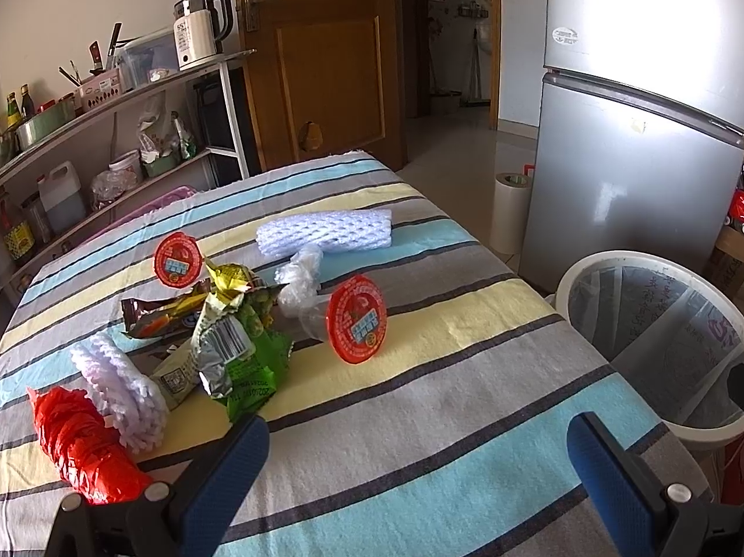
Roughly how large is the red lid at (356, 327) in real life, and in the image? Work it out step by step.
Actual size ≈ 4.8 cm
Endpoints: (356, 275), (356, 363)
Size in pixels = 363 − 275 = 88 px
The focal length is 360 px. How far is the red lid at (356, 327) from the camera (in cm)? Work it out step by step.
Depth = focal length × actual size / size in pixels = 360 × 4.8 / 88 = 19.6 cm
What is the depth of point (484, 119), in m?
2.70
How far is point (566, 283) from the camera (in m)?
0.32
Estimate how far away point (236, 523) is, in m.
0.13
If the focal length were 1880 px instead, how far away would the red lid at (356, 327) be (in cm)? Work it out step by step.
Depth = focal length × actual size / size in pixels = 1880 × 4.8 / 88 = 102.5 cm
